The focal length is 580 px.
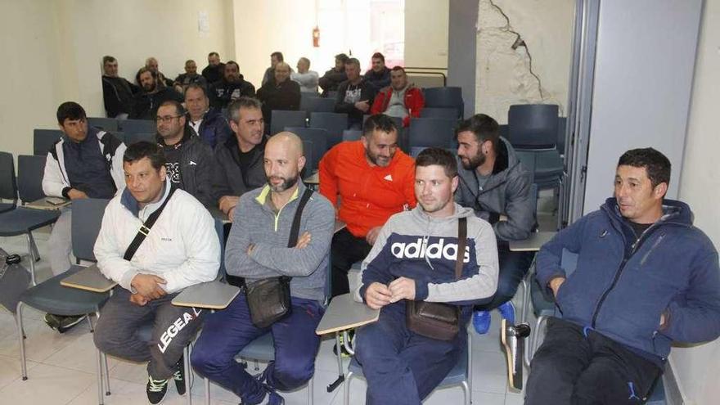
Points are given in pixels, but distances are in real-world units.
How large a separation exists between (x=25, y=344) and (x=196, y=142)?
1.56 metres

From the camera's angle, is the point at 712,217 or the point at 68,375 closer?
the point at 712,217

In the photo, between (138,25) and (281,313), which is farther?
(138,25)

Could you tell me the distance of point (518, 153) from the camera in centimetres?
432

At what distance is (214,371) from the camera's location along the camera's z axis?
2.47 meters

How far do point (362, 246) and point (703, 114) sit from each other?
1.81 meters

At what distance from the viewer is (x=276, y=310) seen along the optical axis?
245cm

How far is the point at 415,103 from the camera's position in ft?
22.1

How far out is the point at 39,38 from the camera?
7371mm

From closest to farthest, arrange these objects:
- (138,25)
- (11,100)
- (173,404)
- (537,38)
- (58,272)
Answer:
(173,404) → (58,272) → (537,38) → (11,100) → (138,25)

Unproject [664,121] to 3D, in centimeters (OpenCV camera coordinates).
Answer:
(156, -41, 299)

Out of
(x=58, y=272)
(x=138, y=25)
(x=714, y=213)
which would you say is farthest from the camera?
(x=138, y=25)

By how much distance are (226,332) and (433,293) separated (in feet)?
2.96

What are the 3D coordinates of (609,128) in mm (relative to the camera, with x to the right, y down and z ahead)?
(1333, -393, 3115)

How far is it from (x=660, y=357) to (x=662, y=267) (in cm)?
33

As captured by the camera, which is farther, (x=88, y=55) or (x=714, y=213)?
(x=88, y=55)

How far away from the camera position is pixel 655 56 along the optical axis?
2.97m

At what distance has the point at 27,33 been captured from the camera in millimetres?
7176

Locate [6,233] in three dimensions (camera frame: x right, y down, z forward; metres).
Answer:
(-2.41, 0.21, 3.98)

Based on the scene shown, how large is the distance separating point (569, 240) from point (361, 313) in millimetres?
979

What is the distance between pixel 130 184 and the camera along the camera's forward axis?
274cm

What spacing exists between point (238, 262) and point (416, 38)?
10128mm

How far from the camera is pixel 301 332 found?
2.48 metres
